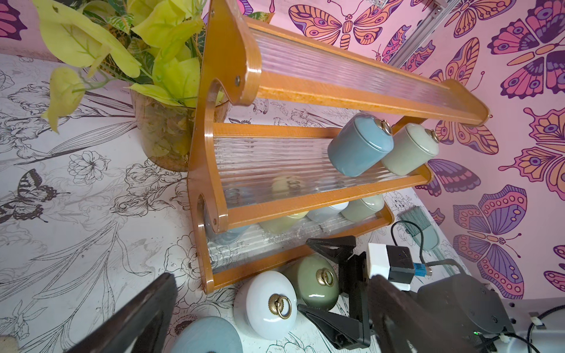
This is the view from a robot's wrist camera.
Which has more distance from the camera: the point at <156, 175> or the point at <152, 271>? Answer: the point at <156, 175>
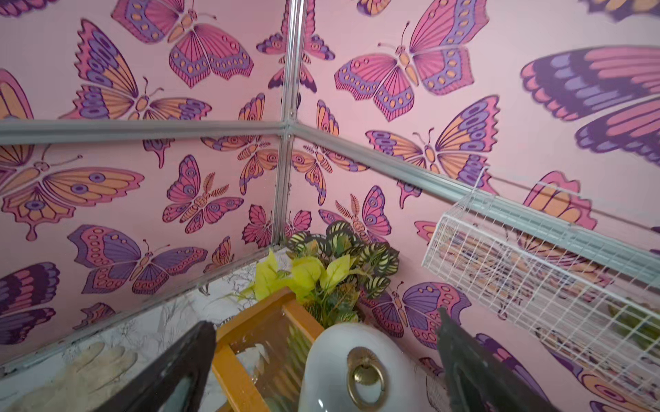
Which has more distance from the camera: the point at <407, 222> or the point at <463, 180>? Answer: the point at <407, 222>
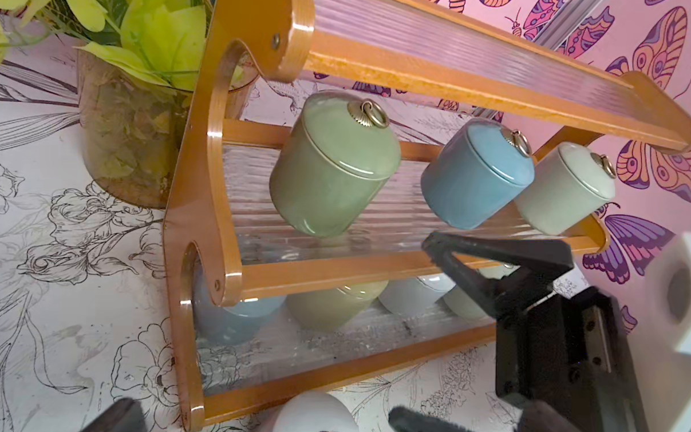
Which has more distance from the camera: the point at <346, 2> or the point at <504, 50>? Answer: the point at <504, 50>
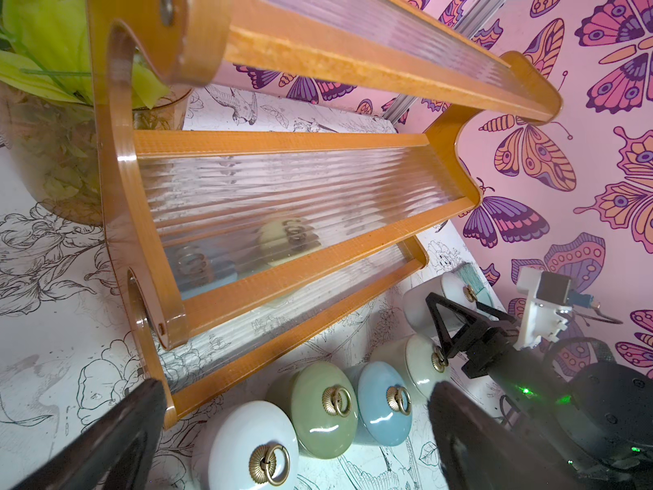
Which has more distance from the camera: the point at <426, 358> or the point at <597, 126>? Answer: the point at <597, 126>
